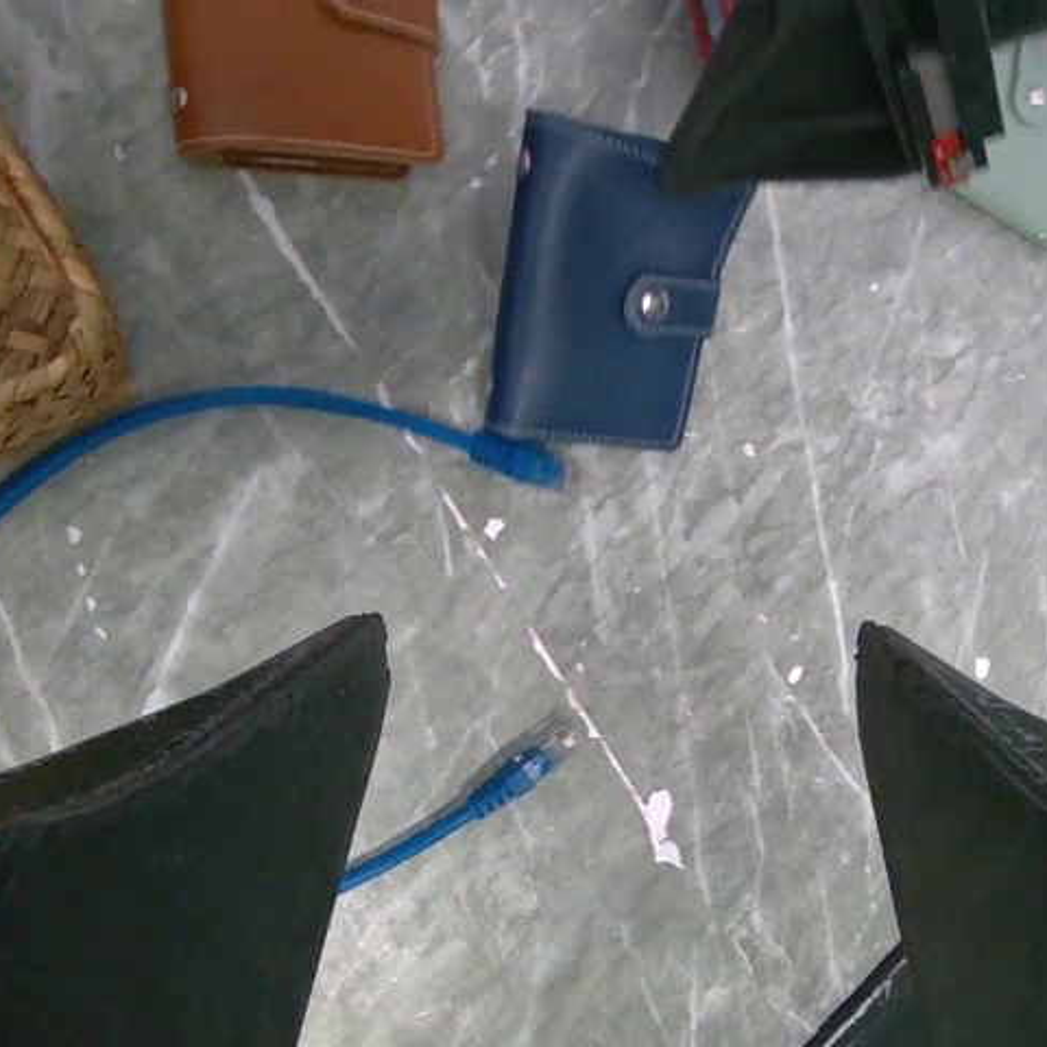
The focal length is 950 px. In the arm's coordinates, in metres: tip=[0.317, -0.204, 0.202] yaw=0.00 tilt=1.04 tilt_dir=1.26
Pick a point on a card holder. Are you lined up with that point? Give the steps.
Card holder: at (616, 249)
Spot straight below the gripper: (383, 619)
Offset right in the image ≈ 0.063 m
Offset up in the image ≈ 0.123 m
Image right, in the arm's axes = (cos(yaw), sin(yaw)) = (cos(0.00), sin(0.00)) = (1.000, 0.000)
Image up, in the arm's axes = (-sin(yaw), cos(yaw)) = (0.000, 1.000)
Move = offset right * image right + offset up * image up = 0.063 * (1.000, 0.000) + 0.123 * (0.000, 1.000) = (0.063, 0.123) m
Target = tip + move = (0.317, -0.204) + (0.063, 0.123) = (0.380, -0.081) m
Distance to move = sqrt(0.063^2 + 0.123^2) = 0.138 m
Lined up (within 0.02 m)? 0.138 >= 0.02, so no
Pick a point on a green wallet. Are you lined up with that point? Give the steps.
Green wallet: at (1035, 184)
Spot straight below the gripper: (383, 619)
Offset right in the image ≈ 0.284 m
Offset up in the image ≈ 0.202 m
Image right, in the arm's axes = (cos(yaw), sin(yaw)) = (cos(0.00), sin(0.00)) = (1.000, 0.000)
Image up, in the arm's axes = (-sin(yaw), cos(yaw)) = (0.000, 1.000)
Move = offset right * image right + offset up * image up = 0.284 * (1.000, 0.000) + 0.202 * (0.000, 1.000) = (0.284, 0.202) m
Target = tip + move = (0.317, -0.204) + (0.284, 0.202) = (0.601, -0.002) m
Distance to move = sqrt(0.284^2 + 0.202^2) = 0.349 m
Lined up (within 0.02 m)? 0.349 >= 0.02, so no
